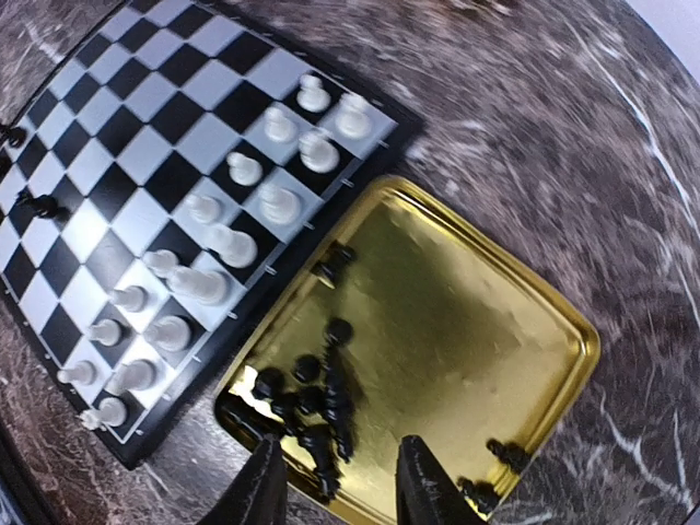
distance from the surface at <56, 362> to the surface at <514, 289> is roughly 29.5 cm
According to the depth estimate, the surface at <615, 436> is 19.2 cm from the camera.
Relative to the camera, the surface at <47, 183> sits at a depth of 21.0 cm.
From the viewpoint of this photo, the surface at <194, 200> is 19.9 cm away.
